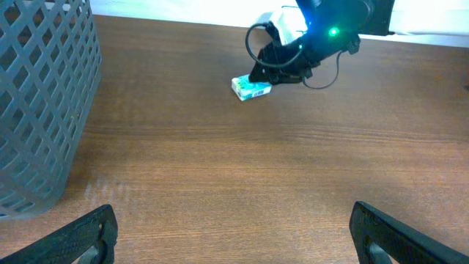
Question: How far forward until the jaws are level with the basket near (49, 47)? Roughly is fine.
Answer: 0.22 metres.

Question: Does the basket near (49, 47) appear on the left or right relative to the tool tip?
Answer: Left.

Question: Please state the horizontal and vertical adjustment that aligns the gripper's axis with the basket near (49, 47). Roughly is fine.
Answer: Left 0.22 metres and up 0.04 metres.

